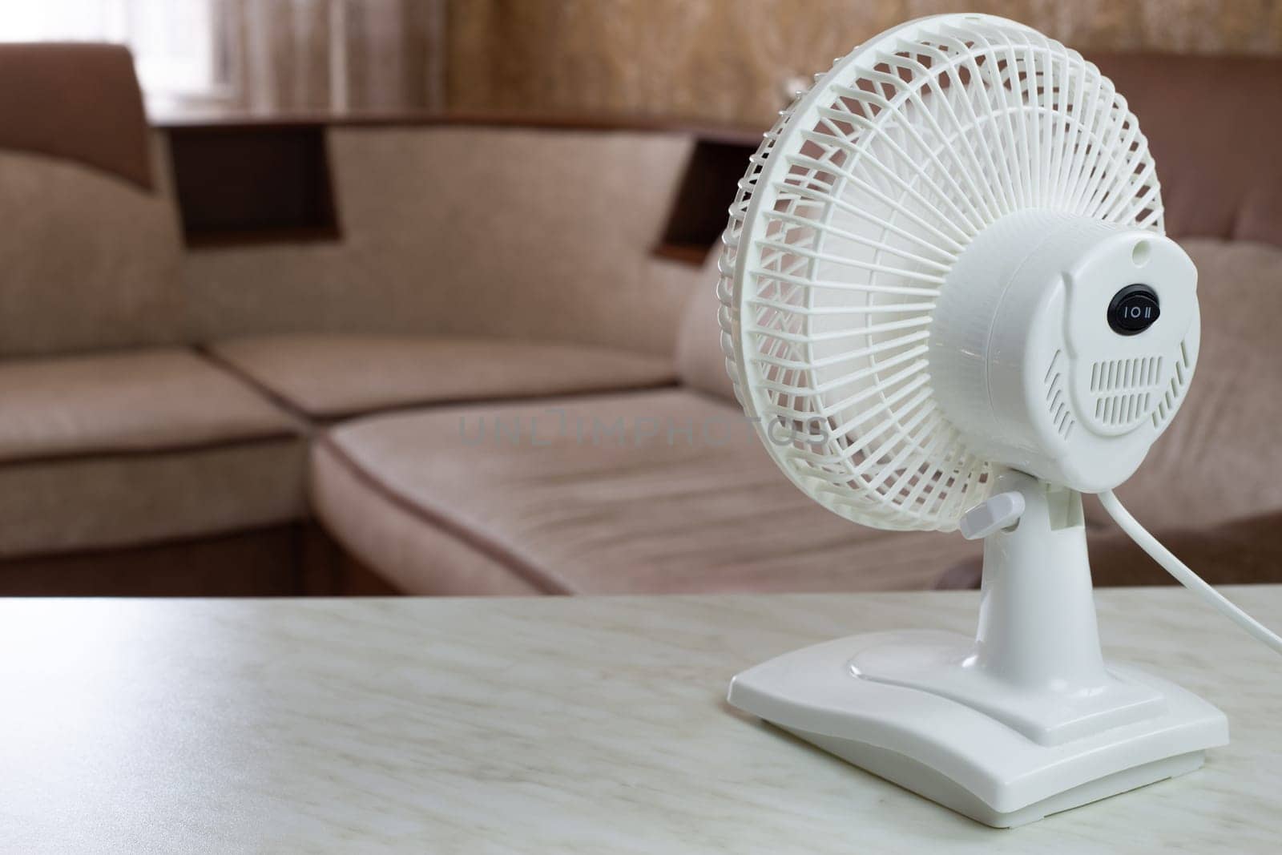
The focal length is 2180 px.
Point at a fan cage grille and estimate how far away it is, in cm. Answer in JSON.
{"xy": [899, 246], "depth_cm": 81.1}
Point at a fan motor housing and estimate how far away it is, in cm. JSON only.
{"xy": [1066, 344], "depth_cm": 77.6}
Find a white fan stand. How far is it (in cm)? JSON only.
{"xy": [995, 691], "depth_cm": 81.0}
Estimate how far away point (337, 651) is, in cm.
88.8
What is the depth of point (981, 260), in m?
0.790
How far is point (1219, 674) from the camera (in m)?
0.877
